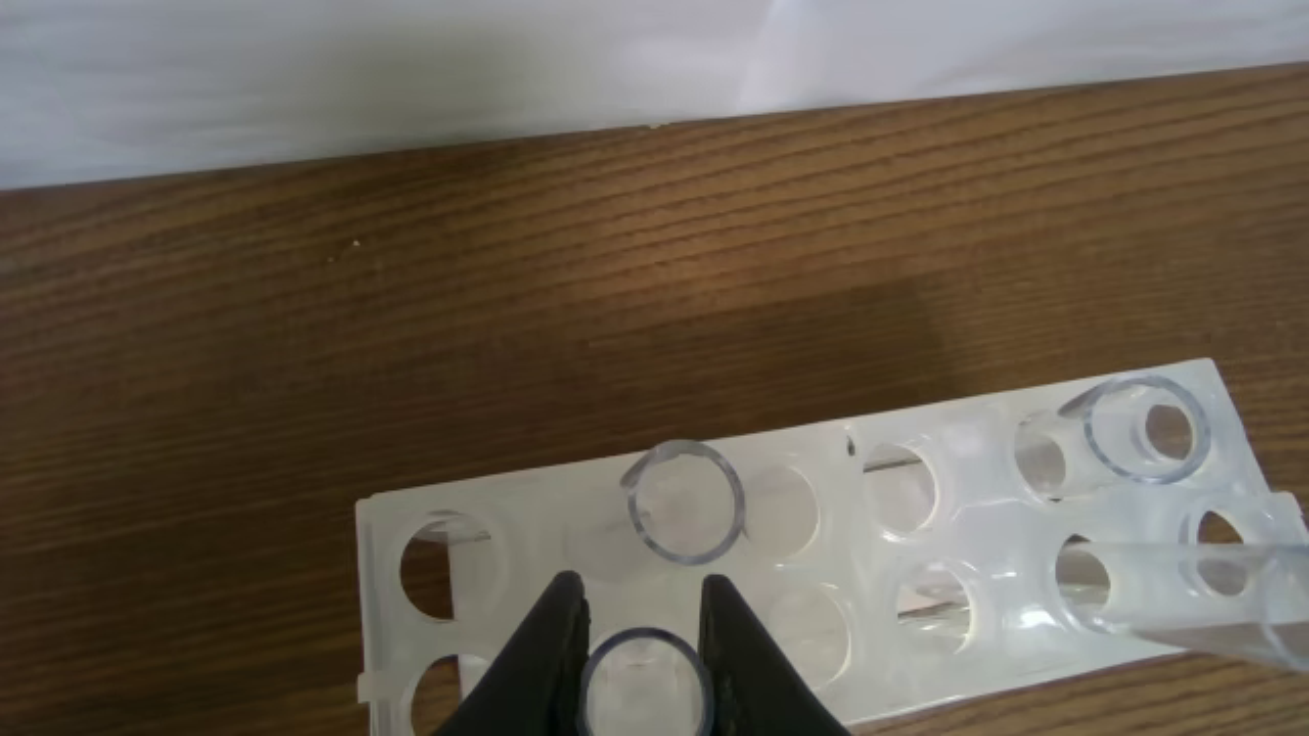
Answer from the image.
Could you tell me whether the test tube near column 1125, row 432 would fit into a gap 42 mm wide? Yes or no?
yes
